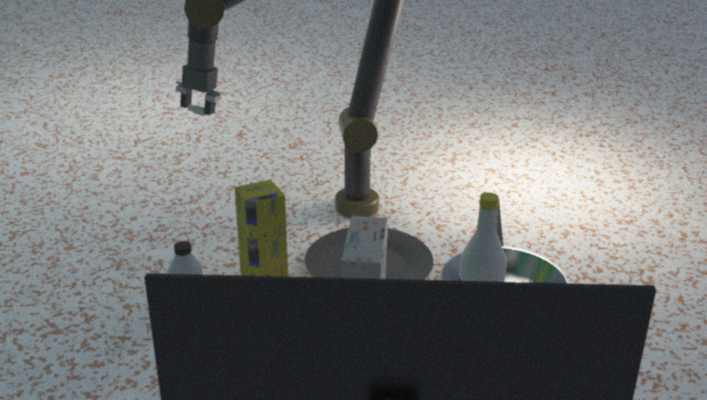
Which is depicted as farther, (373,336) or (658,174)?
(658,174)

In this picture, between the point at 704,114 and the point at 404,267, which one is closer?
the point at 404,267

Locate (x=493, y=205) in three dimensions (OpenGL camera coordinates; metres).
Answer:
(0.220, -0.009, -1.305)

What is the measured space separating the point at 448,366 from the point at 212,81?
972 mm

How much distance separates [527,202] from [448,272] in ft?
1.33

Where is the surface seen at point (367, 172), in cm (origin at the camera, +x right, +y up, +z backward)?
(3.0, 6.1, -183.1)

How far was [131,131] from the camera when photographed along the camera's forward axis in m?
2.28

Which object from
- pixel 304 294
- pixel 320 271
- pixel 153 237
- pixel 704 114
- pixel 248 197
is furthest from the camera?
pixel 704 114

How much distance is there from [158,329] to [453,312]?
31.8cm

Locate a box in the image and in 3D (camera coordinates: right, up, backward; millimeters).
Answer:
(262, 229), at (-168, -55, -1534)

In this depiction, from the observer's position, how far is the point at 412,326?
88.6 cm

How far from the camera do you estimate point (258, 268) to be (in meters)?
1.57

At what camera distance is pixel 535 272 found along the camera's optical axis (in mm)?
1636

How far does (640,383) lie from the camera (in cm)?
137.6

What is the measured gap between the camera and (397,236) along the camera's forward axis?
1758mm

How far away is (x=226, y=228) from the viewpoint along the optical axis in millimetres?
1815

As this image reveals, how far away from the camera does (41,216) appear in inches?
73.21

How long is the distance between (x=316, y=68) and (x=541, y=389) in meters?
1.95
